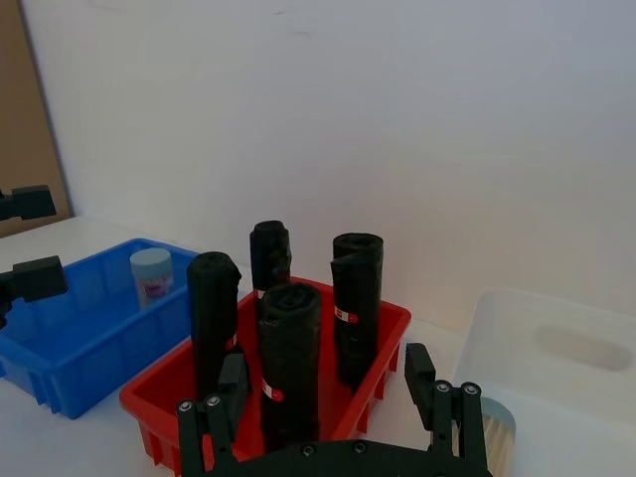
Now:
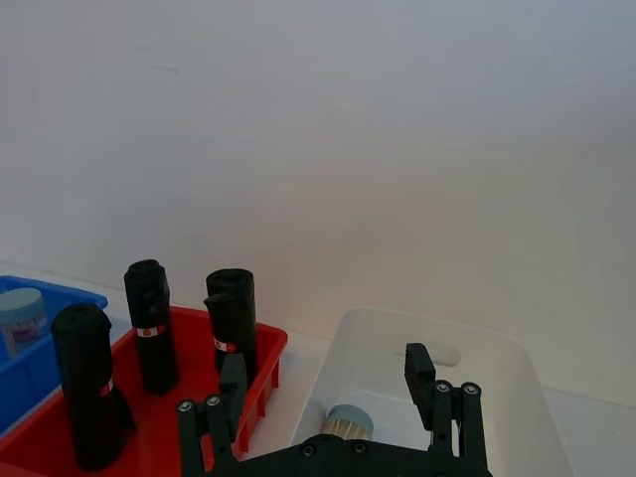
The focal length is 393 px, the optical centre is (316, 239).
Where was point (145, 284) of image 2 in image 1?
[270, 244]
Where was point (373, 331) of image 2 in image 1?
[513, 318]
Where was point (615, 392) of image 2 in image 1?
out of view
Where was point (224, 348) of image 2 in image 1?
[345, 318]
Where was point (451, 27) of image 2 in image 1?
out of view
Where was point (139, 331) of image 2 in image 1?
[260, 293]
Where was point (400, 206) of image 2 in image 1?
[554, 176]
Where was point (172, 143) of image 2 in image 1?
[296, 111]
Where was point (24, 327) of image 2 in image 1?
[155, 283]
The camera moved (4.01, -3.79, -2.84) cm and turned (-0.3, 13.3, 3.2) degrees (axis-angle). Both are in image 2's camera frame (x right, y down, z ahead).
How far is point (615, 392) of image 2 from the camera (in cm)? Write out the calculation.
Same point in image 1: out of view, so can't triangulate
Depth ≈ 48.4 cm
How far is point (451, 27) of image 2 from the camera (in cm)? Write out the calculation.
Same point in image 1: out of view, so can't triangulate
Depth ≈ 38.8 cm
